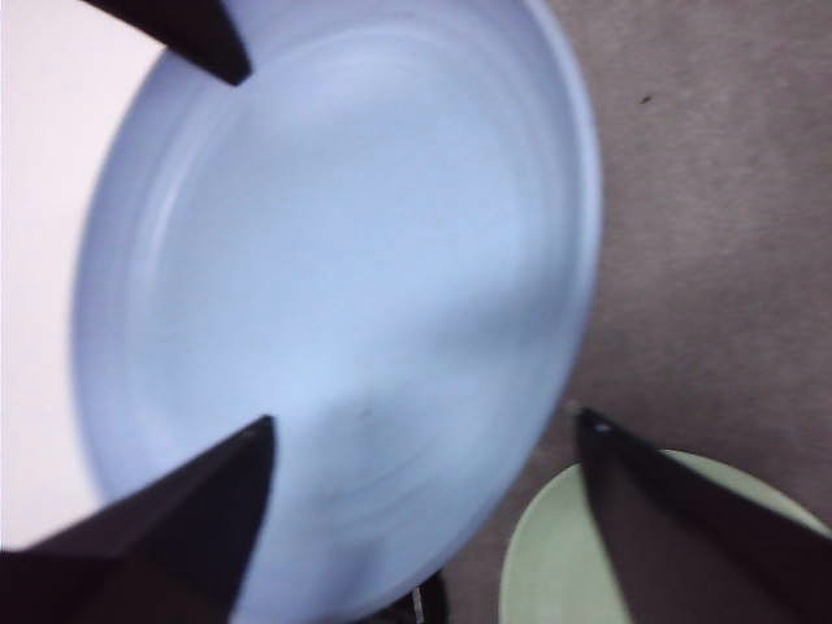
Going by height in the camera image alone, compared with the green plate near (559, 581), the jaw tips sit higher.
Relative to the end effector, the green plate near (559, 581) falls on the right.
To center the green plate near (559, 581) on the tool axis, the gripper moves 0.076 m right and 0.190 m down.
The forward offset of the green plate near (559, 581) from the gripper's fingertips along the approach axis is 0.148 m.
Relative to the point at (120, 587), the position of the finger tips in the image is higher.
